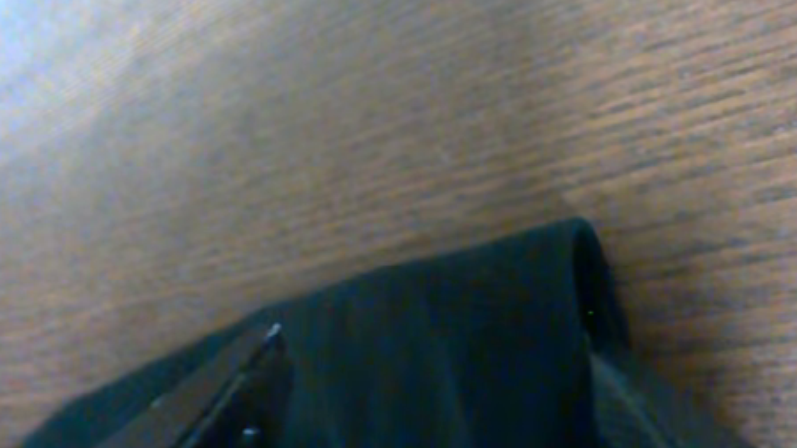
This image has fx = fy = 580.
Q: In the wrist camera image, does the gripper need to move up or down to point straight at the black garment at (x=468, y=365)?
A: down
